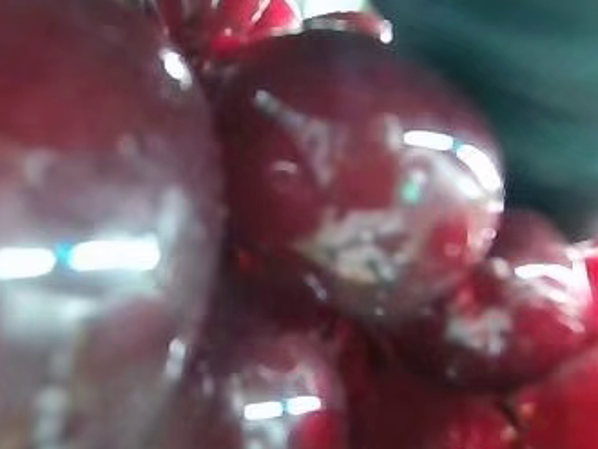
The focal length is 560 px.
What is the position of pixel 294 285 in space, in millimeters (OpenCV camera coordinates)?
(-1, 7, 61)

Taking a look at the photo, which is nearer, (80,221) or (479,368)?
(80,221)

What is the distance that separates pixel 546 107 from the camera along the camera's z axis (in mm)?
65

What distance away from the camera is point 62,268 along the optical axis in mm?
43

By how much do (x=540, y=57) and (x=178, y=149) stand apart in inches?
1.51

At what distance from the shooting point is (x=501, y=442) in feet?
0.218

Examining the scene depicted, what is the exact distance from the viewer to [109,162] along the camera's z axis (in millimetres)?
45

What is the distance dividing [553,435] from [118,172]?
0.182 feet

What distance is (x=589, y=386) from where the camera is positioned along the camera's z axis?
0.066m

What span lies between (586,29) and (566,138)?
13 millimetres

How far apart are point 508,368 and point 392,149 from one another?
0.030m

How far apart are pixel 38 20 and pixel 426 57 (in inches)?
1.63

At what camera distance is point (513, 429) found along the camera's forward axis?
0.223 ft

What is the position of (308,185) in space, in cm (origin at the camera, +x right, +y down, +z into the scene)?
(0.1, -0.4, 5.6)

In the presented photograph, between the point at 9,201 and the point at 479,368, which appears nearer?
the point at 9,201

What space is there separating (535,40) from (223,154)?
1.31 inches

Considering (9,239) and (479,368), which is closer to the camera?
(9,239)

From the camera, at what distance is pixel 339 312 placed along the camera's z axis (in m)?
0.064

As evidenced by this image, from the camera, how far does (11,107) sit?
0.043 meters

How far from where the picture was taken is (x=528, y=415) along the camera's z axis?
68 mm

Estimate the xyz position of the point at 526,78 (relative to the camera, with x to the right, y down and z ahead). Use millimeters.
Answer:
(24, -15, 64)
